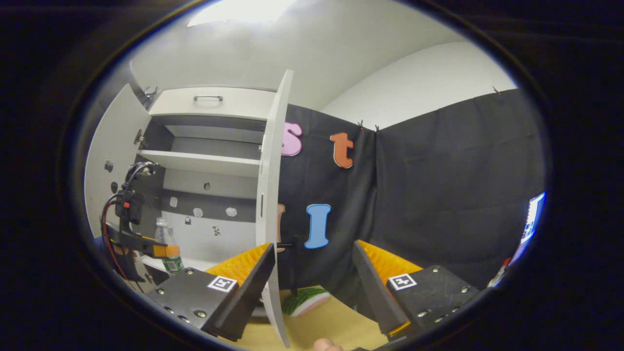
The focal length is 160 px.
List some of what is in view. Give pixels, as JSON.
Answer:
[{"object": "lit screen", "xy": [534, 219]}]

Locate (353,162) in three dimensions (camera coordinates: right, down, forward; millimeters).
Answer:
(267, -120, 985)

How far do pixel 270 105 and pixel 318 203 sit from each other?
60.2 centimetres

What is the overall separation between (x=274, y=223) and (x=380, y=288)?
14.8 centimetres

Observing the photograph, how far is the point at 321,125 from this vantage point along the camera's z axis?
1006mm

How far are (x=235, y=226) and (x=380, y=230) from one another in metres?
0.803

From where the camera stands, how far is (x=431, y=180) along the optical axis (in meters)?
0.676

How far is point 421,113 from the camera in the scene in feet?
2.900

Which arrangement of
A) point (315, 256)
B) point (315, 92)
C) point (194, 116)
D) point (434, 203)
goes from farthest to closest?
point (315, 92) → point (315, 256) → point (434, 203) → point (194, 116)

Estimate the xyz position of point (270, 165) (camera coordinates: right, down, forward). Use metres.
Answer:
(-0.054, -0.019, 0.195)

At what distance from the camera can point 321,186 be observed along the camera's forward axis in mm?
863

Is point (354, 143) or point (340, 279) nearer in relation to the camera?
point (340, 279)

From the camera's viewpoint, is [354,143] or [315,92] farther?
[315,92]

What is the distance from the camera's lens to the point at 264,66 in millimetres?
1398

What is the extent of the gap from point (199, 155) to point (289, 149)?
20.46 inches

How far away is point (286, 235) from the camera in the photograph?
74.3 cm

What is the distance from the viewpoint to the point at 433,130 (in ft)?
2.349

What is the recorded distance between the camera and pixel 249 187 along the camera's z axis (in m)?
0.665
